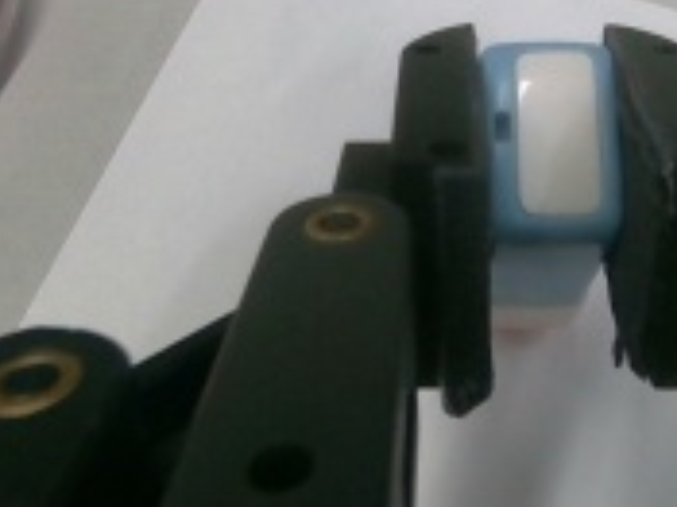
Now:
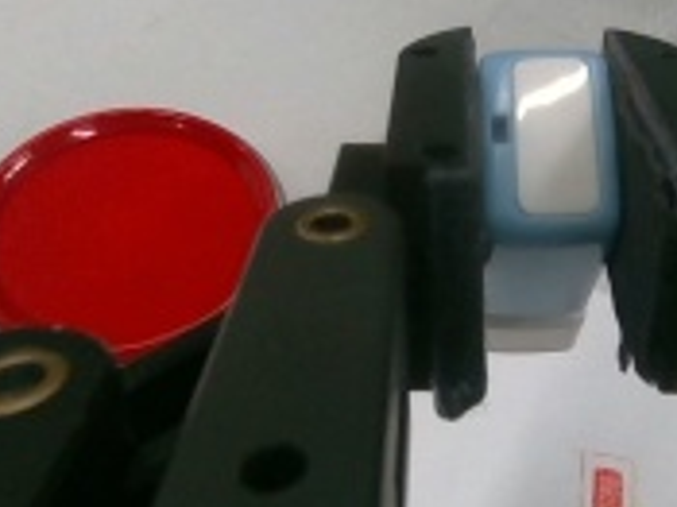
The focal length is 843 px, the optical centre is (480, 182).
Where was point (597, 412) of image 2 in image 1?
hidden
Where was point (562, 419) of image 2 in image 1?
hidden
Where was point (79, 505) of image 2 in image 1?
on the gripper
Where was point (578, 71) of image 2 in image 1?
moved
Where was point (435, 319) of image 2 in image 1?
on the gripper
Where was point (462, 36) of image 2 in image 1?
on the gripper
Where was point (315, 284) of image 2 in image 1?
on the gripper
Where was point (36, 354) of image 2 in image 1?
on the gripper
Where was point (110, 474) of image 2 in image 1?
on the gripper
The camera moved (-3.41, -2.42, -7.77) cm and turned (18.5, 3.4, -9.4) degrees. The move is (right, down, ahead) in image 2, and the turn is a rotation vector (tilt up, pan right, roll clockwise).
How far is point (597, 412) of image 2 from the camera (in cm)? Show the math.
In image 1: hidden, so can't triangulate
Estimated depth ≈ 20.8 cm
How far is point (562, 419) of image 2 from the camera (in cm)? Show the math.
In image 1: hidden, so can't triangulate
Estimated depth ≈ 20.6 cm
